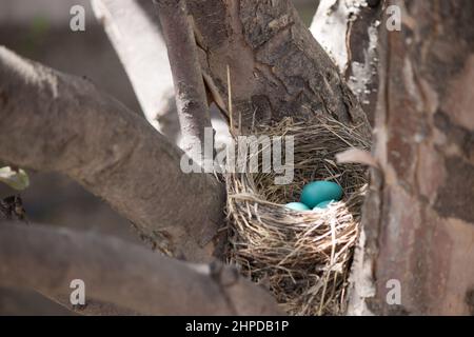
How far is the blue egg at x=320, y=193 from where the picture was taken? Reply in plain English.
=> The depth is 849 millimetres.
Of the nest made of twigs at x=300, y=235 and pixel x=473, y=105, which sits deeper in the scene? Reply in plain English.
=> Farther: the nest made of twigs at x=300, y=235
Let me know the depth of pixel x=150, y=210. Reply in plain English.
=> It's roughly 697 millimetres from the lens.
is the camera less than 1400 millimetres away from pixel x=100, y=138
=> Yes
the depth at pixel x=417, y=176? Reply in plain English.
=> The depth is 643 millimetres.
